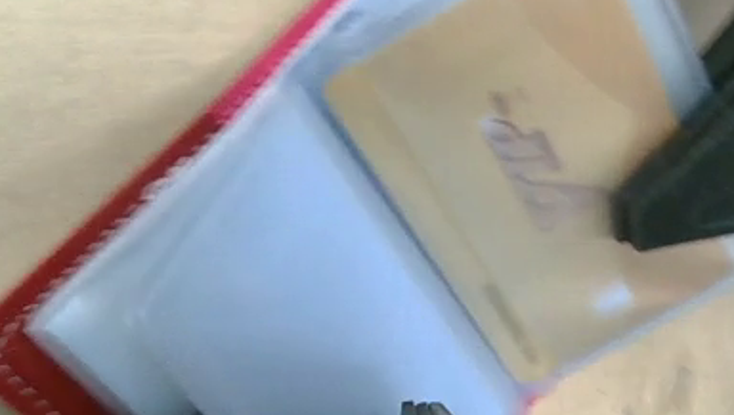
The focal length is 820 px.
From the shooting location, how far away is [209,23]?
15.3cm

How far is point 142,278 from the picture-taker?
0.455 ft

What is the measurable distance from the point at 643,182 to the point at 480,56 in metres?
0.040

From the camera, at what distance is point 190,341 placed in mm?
139

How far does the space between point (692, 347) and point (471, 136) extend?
114 mm

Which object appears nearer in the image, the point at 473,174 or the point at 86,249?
the point at 86,249

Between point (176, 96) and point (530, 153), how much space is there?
0.227ft

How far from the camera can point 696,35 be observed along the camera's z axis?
228mm

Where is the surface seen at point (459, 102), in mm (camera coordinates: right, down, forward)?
(18, -20, 161)

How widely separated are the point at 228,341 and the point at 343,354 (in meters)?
0.024

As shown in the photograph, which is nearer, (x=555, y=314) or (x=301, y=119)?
(x=301, y=119)

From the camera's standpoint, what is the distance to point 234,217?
14.7cm

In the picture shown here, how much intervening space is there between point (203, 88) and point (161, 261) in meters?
0.033

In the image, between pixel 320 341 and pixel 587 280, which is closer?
pixel 320 341

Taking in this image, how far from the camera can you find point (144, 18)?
14.6 centimetres

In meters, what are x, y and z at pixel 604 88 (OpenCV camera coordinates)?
(0.046, -0.023, 0.160)

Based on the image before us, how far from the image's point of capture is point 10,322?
0.134m

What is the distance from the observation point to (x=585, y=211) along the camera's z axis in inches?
6.73

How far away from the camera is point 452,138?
0.163 m

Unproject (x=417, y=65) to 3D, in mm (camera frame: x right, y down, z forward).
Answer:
(10, -26, 158)

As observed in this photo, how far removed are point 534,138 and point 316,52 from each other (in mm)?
46
